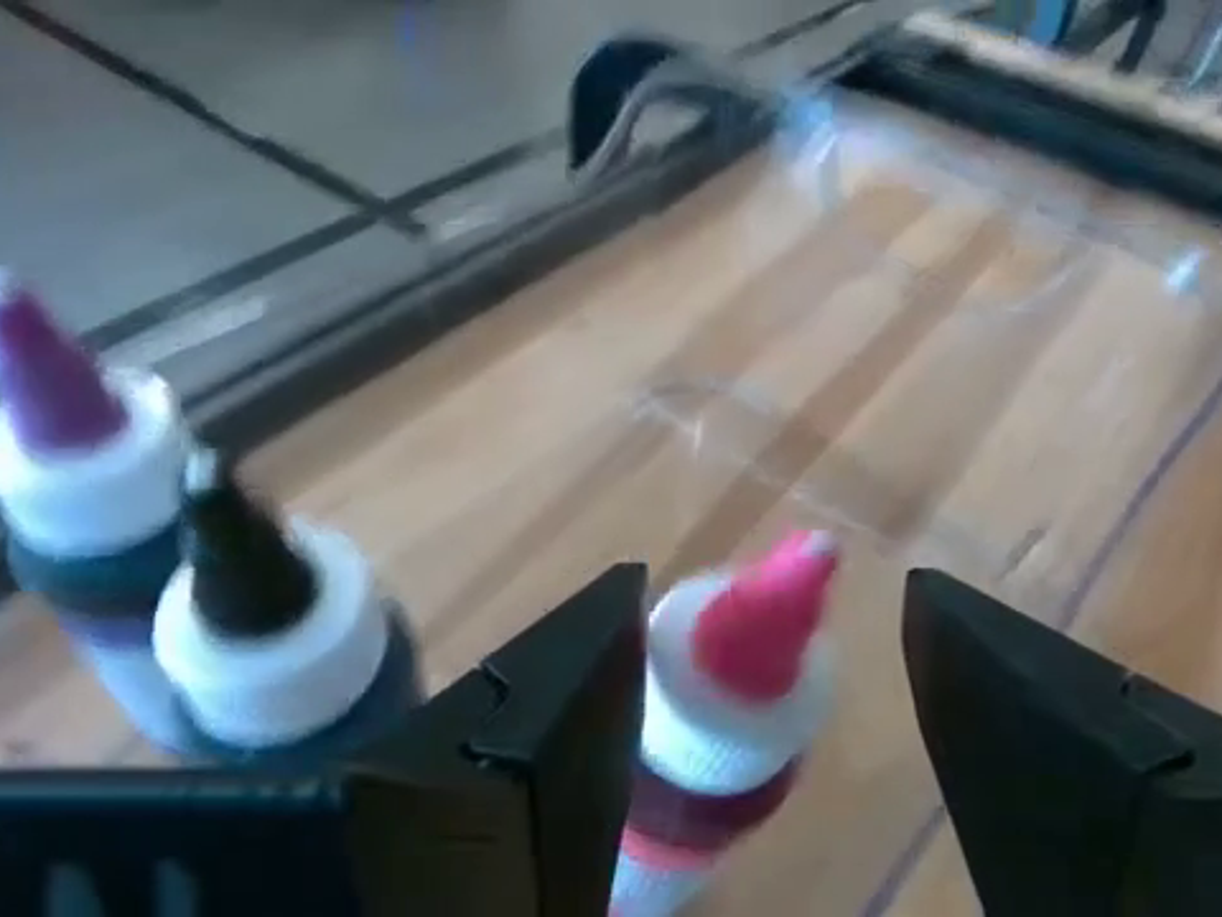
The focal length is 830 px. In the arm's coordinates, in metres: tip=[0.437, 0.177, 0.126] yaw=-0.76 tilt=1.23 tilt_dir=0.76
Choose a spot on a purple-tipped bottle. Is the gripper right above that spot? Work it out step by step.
Purple-tipped bottle: pixel (85, 436)
Going straight down, the gripper lands at: (792, 609)
Gap right in the picture ≈ -0.106 m
Gap up in the picture ≈ 0.026 m
Picture right, in the arm's axes = (cos(yaw), sin(yaw)) = (cos(-0.76), sin(-0.76)) = (0.725, -0.689)
Picture up, in the arm's axes = (-sin(yaw), cos(yaw)) = (0.689, 0.725)
Move = gap right × picture right + gap up × picture up = -0.106 × (0.725, -0.689) + 0.026 × (0.689, 0.725) = (-0.059, 0.092) m
New position = tip + move = (0.437, 0.177) + (-0.059, 0.092) = (0.378, 0.269) m
Length of the move = √((-0.059)² + 0.092²) = 0.109 m
Lined up (within 0.02 m)? 0.109 ≥ 0.02, so no
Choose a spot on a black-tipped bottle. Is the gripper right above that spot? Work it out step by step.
Black-tipped bottle: pixel (283, 635)
Going straight down, the gripper lands at: (792, 609)
Gap right in the picture ≈ -0.067 m
Gap up in the picture ≈ -0.002 m
Picture right, in the arm's axes = (cos(yaw), sin(yaw)) = (cos(-0.76), sin(-0.76)) = (0.725, -0.689)
Picture up, in the arm's axes = (-sin(yaw), cos(yaw)) = (0.689, 0.725)
Move = gap right × picture right + gap up × picture up = -0.067 × (0.725, -0.689) + (-0.002) × (0.689, 0.725) = (-0.050, 0.045) m
New position = tip + move = (0.437, 0.177) + (-0.050, 0.045) = (0.387, 0.222) m
Length of the move = √((-0.050)² + 0.045²) = 0.067 m
Lined up (within 0.02 m)? 0.067 ≥ 0.02, so no
